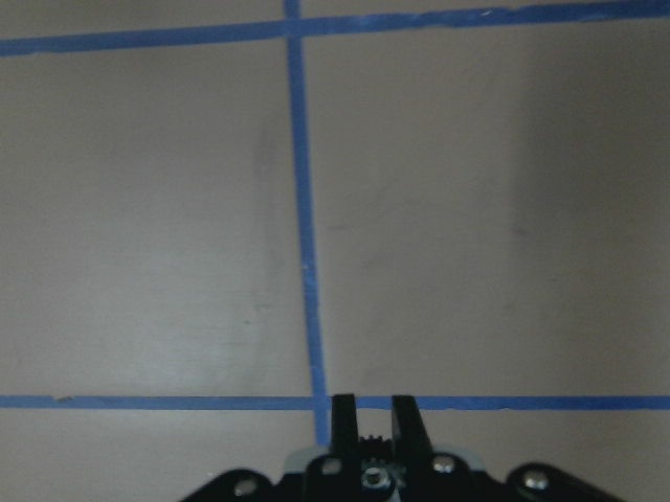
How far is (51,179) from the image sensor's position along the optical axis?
1.032ft

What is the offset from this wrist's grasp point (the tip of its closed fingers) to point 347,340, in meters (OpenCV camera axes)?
(-0.005, 0.000, 0.161)

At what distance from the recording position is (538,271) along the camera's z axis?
30.2 centimetres

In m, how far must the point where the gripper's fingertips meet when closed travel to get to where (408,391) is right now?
0.17

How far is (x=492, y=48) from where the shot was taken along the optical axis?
0.912 feet

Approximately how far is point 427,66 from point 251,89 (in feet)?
0.34

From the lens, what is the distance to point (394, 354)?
1.051 ft

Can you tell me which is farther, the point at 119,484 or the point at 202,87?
the point at 119,484

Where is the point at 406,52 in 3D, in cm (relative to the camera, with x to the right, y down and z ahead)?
(4.1, -11.6, 28.2)

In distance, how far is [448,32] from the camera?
10.95 inches

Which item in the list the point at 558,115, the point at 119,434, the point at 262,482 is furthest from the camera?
the point at 119,434

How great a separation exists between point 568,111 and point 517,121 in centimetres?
2.9

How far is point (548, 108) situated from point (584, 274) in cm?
10.4

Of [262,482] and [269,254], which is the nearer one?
[262,482]

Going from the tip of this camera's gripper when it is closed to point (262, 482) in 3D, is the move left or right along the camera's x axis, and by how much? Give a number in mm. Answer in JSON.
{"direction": "left", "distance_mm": 29}

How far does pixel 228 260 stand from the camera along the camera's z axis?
31.6cm

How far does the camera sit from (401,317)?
0.32 m

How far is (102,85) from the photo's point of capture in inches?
11.81

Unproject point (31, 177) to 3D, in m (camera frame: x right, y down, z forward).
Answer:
(-0.198, -0.049, 0.315)

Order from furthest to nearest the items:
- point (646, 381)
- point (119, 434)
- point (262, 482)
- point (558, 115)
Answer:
1. point (119, 434)
2. point (646, 381)
3. point (558, 115)
4. point (262, 482)

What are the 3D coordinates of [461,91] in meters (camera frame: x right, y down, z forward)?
(0.073, -0.094, 0.284)

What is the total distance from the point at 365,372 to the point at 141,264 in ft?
0.54

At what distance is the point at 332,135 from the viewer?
0.29 metres

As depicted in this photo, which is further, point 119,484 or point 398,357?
point 119,484

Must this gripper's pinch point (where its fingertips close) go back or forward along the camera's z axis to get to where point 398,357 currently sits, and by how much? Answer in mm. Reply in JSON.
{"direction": "forward", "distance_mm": 160}

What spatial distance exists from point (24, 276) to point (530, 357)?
0.34 meters

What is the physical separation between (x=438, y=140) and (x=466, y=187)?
0.109 feet
